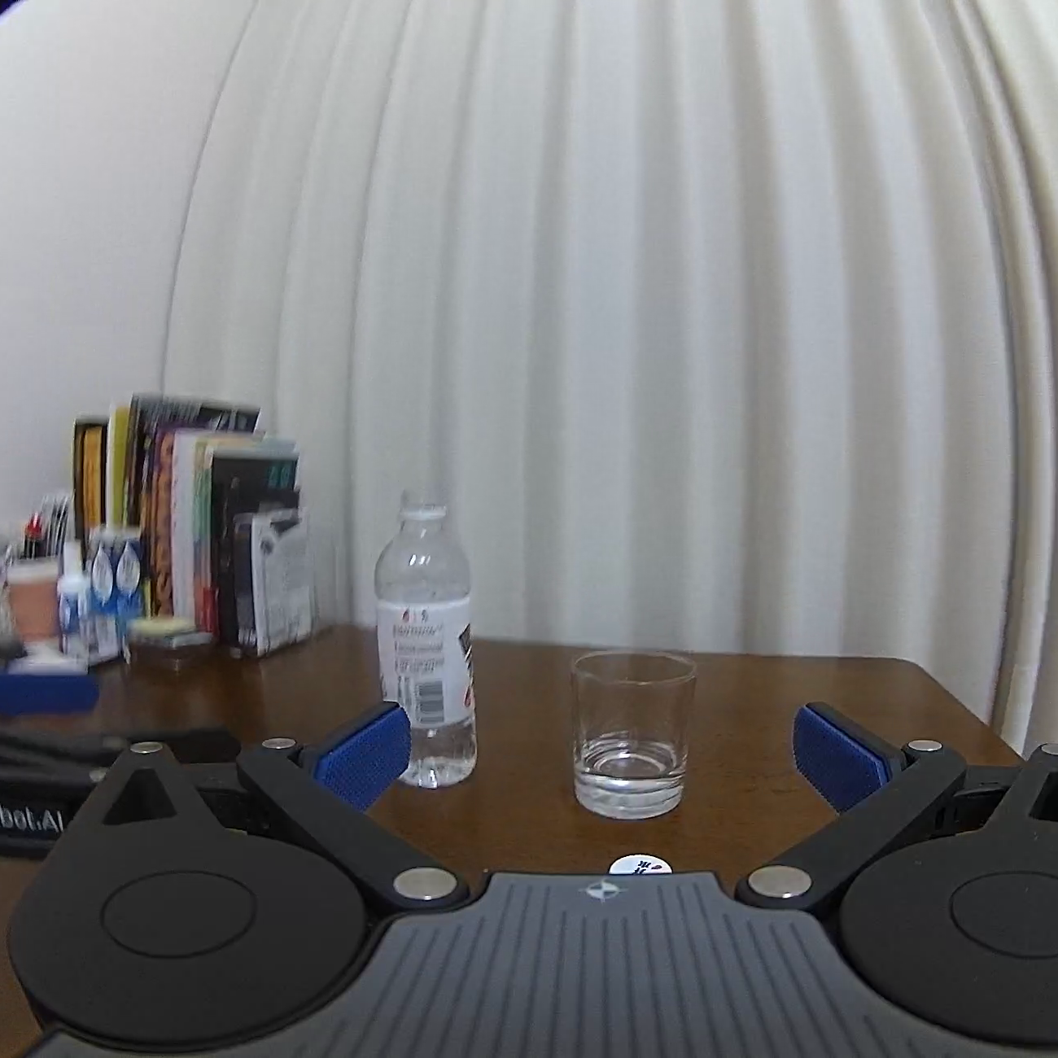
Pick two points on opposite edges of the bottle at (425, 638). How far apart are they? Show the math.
Physical size ~ 5.5 cm
Opposite edges: (378, 641), (470, 637)
Size in pixels = sqrt((470 - 378)**2 + (641 - 637)**2) = 92 px
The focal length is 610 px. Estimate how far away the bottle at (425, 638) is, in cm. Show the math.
Distance from the camera = focal length * physical size / size in pixels = 610 * 5.5 / 92 = 36.5 cm
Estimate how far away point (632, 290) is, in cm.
70.5
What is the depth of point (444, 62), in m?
0.673
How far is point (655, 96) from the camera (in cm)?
65.4
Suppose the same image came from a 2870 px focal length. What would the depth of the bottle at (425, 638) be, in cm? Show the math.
Distance from the camera = focal length * physical size / size in pixels = 2870 * 5.5 / 92 = 171.6 cm
